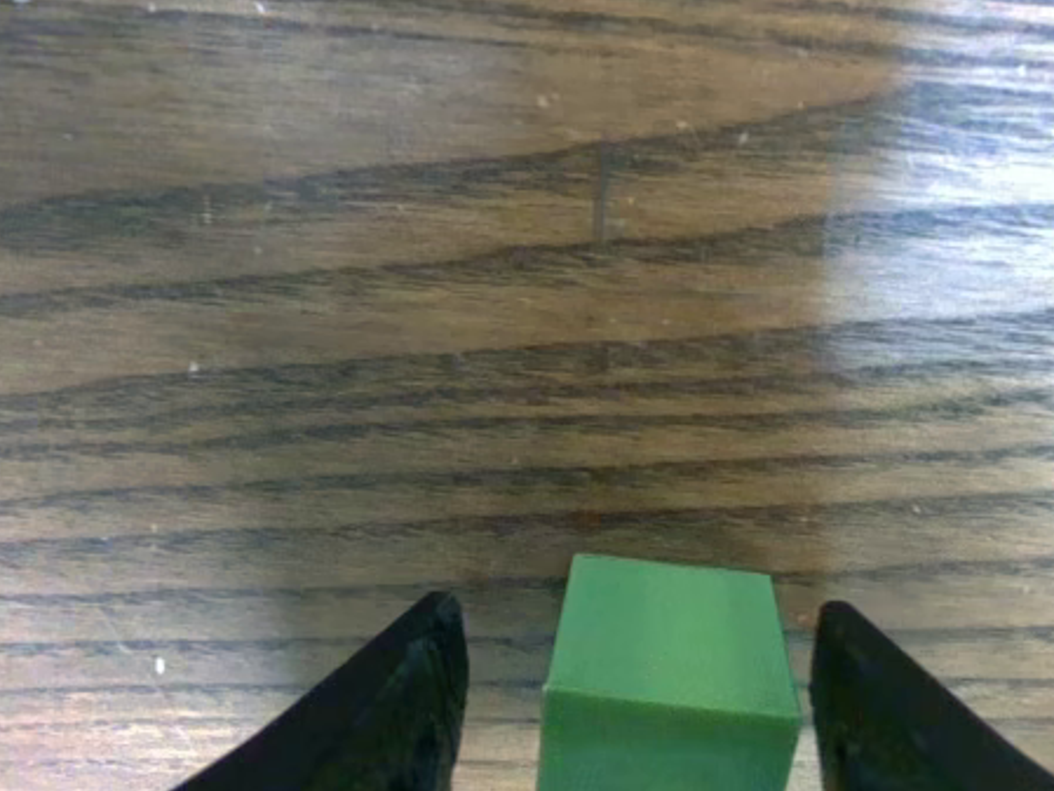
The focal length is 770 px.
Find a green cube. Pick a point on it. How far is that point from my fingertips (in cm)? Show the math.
Where the fingertips would meet: pixel (642, 632), depth ≈ 9.8 cm
Green cube: pixel (672, 705), depth ≈ 7.4 cm
Ahead = object depth − fingertip depth = 7.4 − 9.8 = -2.4 cm
Right of the fingertips ≈ 0.3 cm
Down from the fingertips ≈ 0.0 cm
Distance = √(ahead² + right² + down²) = √((-2.4)² + 0.3² + 0.0²) = 2.4 cm
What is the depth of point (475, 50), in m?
0.080
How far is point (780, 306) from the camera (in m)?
0.088
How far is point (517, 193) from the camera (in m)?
0.085
